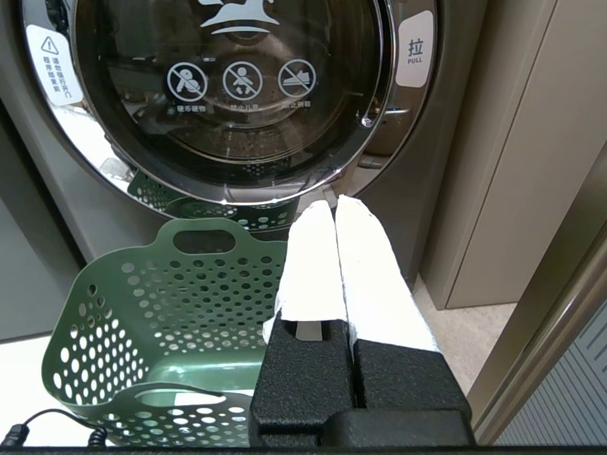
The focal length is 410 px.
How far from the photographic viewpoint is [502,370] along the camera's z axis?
0.50 metres

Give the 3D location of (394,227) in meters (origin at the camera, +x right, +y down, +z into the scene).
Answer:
(0.171, -0.001, 0.773)

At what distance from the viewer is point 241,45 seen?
52.9 cm

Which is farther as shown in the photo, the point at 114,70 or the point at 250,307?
the point at 250,307

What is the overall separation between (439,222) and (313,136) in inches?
14.16

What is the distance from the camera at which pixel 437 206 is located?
825mm

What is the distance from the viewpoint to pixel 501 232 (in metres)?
0.79

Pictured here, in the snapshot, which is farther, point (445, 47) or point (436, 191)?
point (436, 191)

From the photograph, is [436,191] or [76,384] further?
[436,191]

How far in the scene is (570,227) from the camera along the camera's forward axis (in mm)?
381

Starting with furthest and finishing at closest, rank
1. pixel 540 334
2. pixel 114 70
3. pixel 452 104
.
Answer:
pixel 452 104 → pixel 114 70 → pixel 540 334

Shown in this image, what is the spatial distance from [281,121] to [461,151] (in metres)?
0.33

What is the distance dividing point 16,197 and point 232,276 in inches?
15.10

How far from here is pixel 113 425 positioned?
495 millimetres

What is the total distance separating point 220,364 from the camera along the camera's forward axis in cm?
84.1

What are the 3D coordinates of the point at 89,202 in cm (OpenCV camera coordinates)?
(-35.3, -4.1, 67.2)

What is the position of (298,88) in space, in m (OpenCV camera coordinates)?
(-0.007, -0.195, 0.576)

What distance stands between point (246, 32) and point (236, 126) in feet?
0.43

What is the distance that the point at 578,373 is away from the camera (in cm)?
39.5

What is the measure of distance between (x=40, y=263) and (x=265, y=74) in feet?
1.85

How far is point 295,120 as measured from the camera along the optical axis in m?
0.61

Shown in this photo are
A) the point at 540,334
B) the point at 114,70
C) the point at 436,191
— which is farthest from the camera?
the point at 436,191

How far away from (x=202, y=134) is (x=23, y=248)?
16.57 inches
